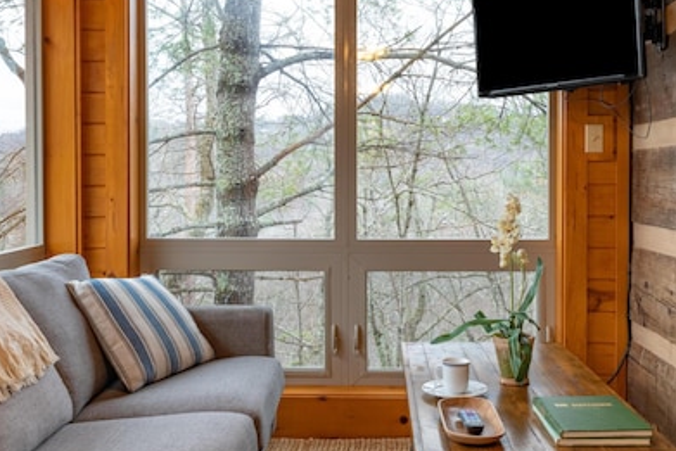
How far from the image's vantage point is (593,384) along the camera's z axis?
2.19m

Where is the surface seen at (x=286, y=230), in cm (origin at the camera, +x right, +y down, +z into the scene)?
(-24, 2, 325)

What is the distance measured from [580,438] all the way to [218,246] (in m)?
1.96

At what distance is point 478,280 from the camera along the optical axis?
321 centimetres

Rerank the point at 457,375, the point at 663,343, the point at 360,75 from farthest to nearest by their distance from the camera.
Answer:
the point at 360,75 > the point at 663,343 > the point at 457,375

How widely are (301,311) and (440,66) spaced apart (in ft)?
4.32

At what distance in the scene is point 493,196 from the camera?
10.5ft

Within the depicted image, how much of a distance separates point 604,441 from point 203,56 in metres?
2.40

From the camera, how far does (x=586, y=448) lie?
5.57 feet

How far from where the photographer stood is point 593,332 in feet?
10.3

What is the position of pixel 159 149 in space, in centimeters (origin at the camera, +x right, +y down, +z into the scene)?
(-85, -37, 328)

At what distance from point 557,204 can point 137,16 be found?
2.14 meters

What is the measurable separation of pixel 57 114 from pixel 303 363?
5.27 ft

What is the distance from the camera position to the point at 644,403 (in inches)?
113

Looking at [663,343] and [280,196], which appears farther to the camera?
[280,196]

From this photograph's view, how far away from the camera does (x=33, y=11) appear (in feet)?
9.93

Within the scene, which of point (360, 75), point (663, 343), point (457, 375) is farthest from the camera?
point (360, 75)

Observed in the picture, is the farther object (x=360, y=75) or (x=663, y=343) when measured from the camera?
(x=360, y=75)

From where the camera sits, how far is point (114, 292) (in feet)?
8.02

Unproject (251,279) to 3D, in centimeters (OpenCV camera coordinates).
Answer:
(-41, 25, 326)

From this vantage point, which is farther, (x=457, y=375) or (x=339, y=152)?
(x=339, y=152)

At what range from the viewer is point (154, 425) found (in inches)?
76.8

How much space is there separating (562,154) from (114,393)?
6.95 ft
